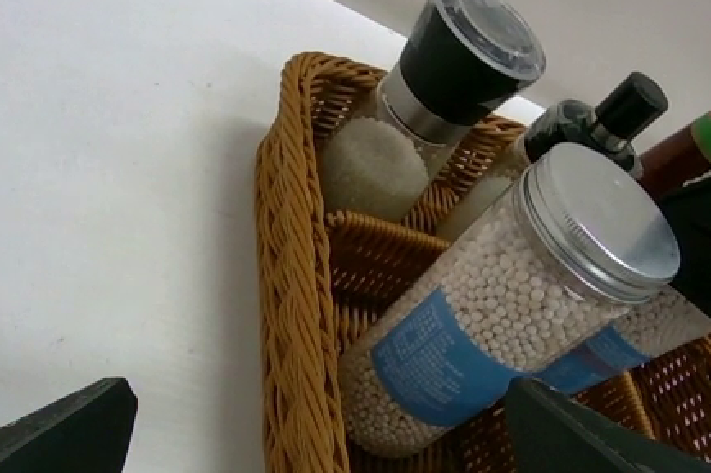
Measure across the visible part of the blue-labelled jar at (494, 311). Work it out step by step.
Actual span: about 5.5 cm
Endpoints: (446, 250), (541, 369)
Apparent span = sqrt((541 - 446)^2 + (369 - 250)^2) = 152 px
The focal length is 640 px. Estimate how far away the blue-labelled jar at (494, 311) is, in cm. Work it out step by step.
Distance from the camera = focal length * actual span / apparent span = 640 * 5.5 / 152 = 23.2 cm
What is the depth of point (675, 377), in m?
0.406
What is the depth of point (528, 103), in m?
0.601
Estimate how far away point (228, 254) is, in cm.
32.6
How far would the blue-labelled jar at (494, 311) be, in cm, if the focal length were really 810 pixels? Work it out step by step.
Distance from the camera = focal length * actual span / apparent span = 810 * 5.5 / 152 = 29.3 cm
